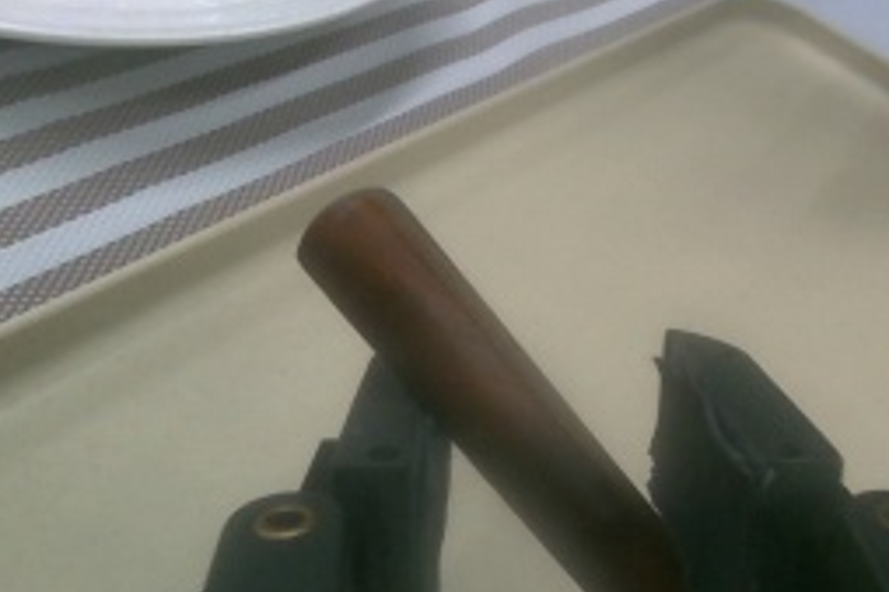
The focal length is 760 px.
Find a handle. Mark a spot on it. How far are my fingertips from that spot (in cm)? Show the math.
Where the fingertips would meet: pixel (544, 401), depth ≈ 11.4 cm
Handle: pixel (474, 352), depth ≈ 8.2 cm
Forward = object depth - fingertip depth = 8.2 - 11.4 = -3.2 cm
Right of the fingertips ≈ -1.0 cm
Down from the fingertips ≈ -0.7 cm
Distance = √(forward² + right² + down²) = √((-3.2)² + (-1.0)² + (-0.7)²) = 3.4 cm
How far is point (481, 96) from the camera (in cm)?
25.4
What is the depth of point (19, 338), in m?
0.145
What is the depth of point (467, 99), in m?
0.251
